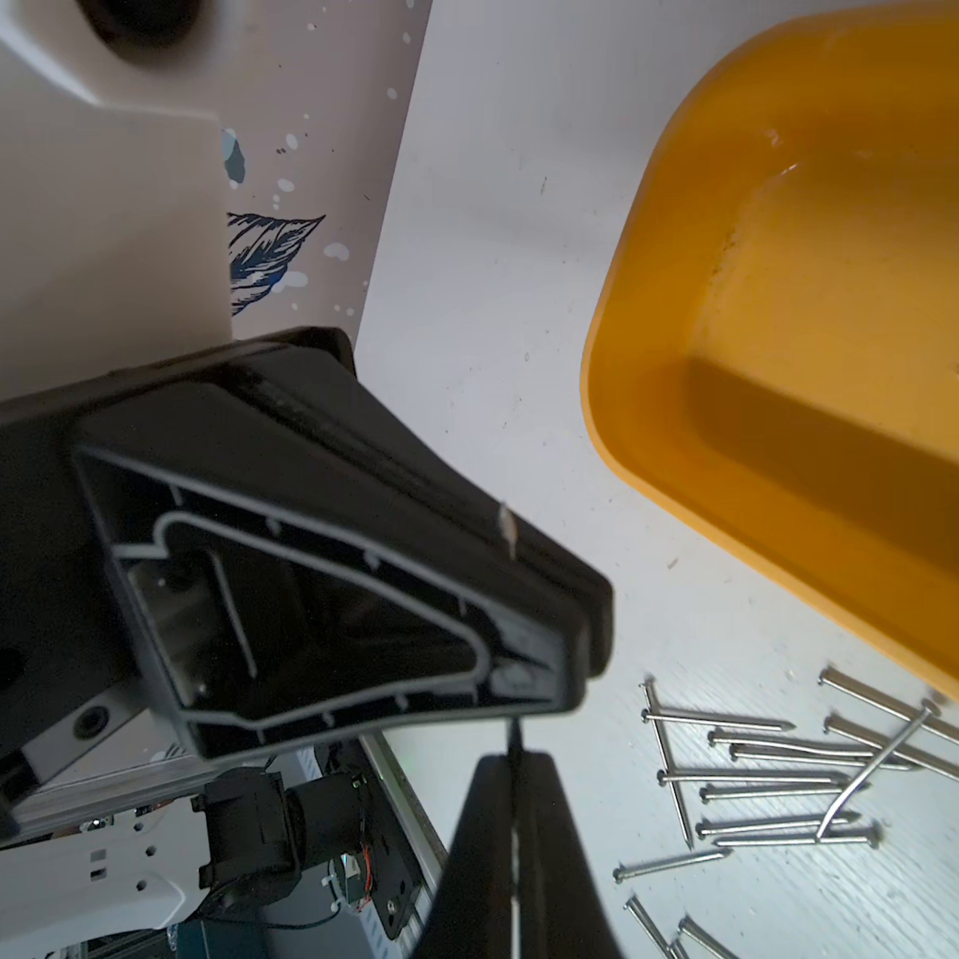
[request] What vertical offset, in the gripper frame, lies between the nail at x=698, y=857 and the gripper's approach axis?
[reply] Down: 18.2 cm
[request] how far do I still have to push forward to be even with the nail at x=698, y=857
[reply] 9.4 cm
